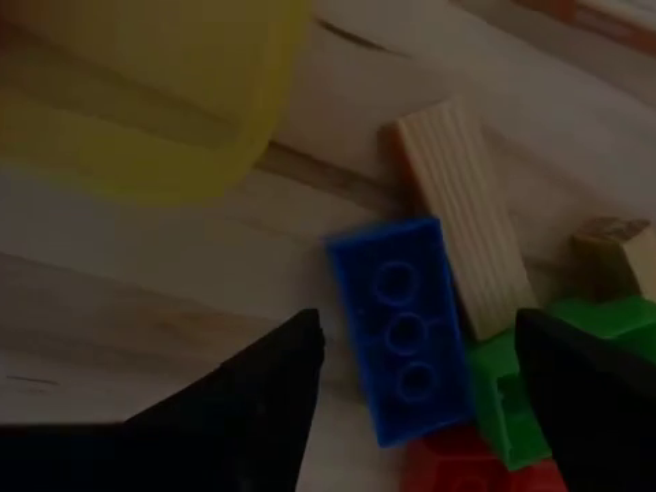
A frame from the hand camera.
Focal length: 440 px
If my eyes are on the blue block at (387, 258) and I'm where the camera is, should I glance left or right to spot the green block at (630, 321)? Right
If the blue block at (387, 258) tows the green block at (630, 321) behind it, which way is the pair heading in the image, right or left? Left
